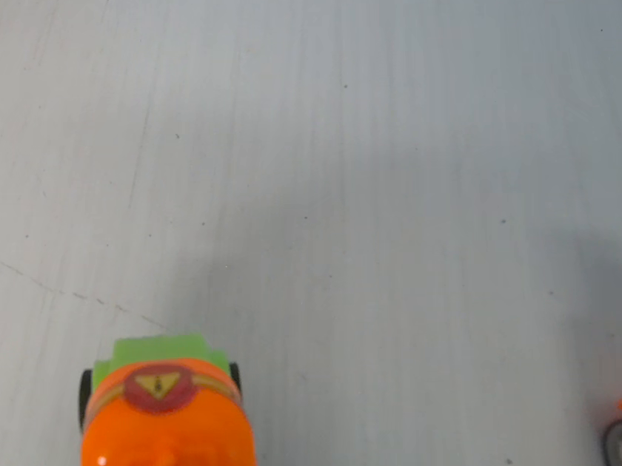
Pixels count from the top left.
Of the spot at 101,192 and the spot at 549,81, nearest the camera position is the spot at 101,192.
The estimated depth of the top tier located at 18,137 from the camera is 12.9cm.
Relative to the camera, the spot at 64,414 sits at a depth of 10.6cm.
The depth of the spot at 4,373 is 10.6cm.
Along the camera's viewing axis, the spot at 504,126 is 16.1cm out.
